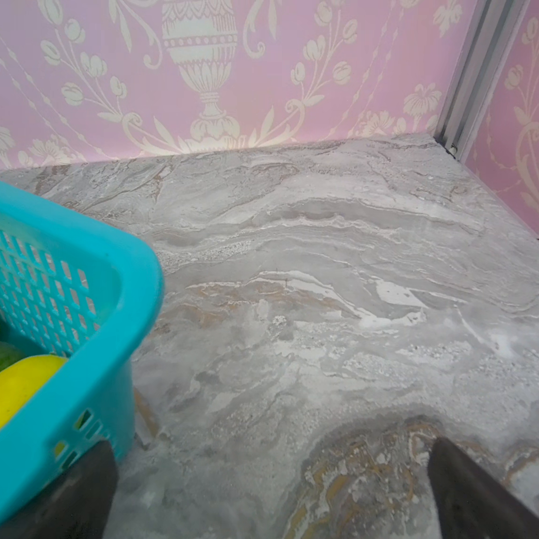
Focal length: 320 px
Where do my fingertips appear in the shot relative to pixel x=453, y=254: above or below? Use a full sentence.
The fingertips appear below pixel x=453, y=254 in the shot.
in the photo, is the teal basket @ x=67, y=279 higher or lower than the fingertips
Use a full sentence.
In the photo, the teal basket @ x=67, y=279 appears higher than the fingertips.
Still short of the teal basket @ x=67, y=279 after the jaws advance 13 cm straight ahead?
no
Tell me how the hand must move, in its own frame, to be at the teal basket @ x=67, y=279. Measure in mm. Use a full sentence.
Using the gripper's own axes, the move from the fingertips to the teal basket @ x=67, y=279 is 91 mm left, 24 mm up and 64 mm forward.
